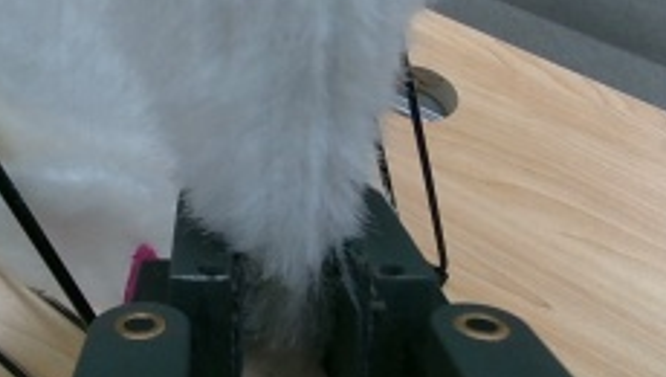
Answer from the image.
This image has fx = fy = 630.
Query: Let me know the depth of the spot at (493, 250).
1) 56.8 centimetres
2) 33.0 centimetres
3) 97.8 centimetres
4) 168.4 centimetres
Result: 2
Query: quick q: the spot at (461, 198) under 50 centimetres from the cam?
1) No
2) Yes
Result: 2
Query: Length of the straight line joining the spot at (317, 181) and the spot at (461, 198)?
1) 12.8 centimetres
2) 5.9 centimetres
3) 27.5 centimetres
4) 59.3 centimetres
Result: 3
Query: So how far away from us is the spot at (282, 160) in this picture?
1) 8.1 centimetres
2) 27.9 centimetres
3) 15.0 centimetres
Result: 1
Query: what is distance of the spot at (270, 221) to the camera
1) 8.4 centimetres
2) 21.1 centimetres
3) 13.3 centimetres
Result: 1
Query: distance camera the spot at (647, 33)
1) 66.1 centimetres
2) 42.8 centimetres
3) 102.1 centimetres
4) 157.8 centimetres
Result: 4
